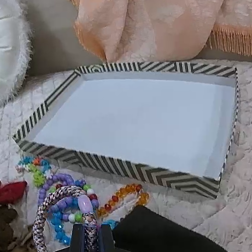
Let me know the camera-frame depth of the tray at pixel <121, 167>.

10.1 inches

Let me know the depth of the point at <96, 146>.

12.9 inches

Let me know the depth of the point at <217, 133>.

11.4 inches

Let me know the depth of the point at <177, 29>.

16.7 inches

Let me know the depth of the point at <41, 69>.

27.3 inches

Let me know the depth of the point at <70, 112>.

16.7 inches

